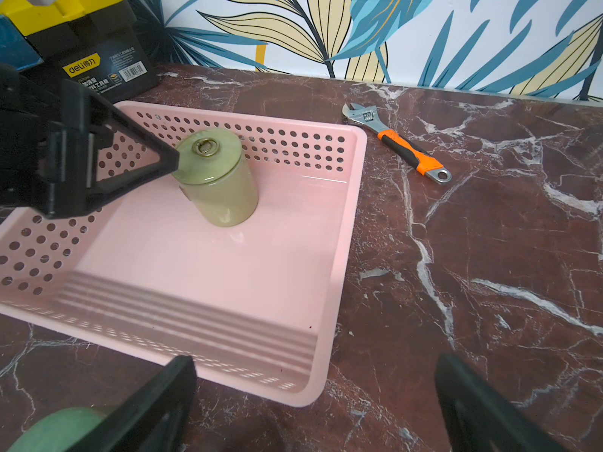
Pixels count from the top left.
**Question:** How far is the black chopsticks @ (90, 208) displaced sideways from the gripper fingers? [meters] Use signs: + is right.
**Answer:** no black chopsticks visible

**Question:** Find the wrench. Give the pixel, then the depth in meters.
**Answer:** (396, 143), 0.372 metres

